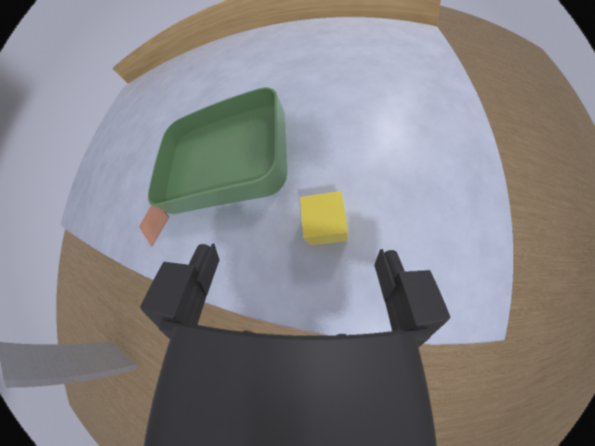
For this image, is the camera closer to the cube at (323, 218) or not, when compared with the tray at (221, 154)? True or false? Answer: True
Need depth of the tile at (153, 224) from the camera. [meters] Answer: 0.29 m
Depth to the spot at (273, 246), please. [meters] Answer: 0.24 m
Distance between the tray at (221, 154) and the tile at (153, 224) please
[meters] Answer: 0.16 m
